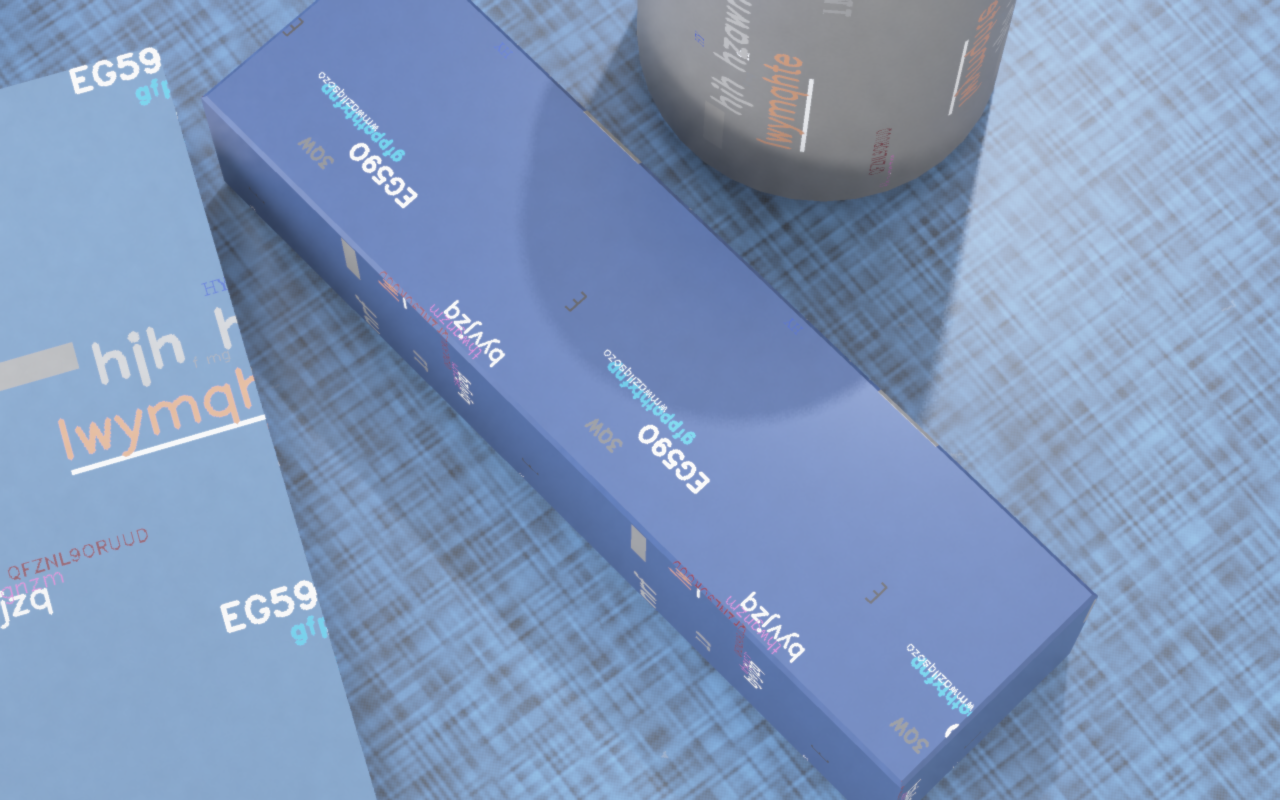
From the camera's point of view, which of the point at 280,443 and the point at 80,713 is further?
the point at 280,443

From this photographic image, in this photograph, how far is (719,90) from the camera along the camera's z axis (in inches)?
22.96

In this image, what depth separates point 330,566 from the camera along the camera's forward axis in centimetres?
59.6

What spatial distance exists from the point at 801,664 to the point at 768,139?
9.9cm

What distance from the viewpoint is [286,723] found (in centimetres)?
55.9

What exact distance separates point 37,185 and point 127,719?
9.9 centimetres

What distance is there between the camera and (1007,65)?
2.066 feet

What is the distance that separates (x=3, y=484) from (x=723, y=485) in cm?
12.4

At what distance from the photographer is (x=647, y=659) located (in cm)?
59.1

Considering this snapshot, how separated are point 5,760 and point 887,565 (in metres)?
0.151

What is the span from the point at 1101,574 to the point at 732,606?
0.262 feet

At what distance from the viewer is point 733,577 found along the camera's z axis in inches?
21.87

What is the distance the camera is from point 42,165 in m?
0.592

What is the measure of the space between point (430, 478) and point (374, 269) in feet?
0.152

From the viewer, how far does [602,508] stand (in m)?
0.569

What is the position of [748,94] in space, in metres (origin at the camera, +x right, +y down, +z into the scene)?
(0.019, -0.053, 0.578)

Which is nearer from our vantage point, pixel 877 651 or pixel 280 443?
pixel 877 651

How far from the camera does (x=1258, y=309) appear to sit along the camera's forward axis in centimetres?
61.4

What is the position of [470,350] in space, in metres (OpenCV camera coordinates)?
(-0.029, -0.008, 0.568)

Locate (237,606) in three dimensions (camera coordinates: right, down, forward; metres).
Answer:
(-0.068, 0.035, 0.565)
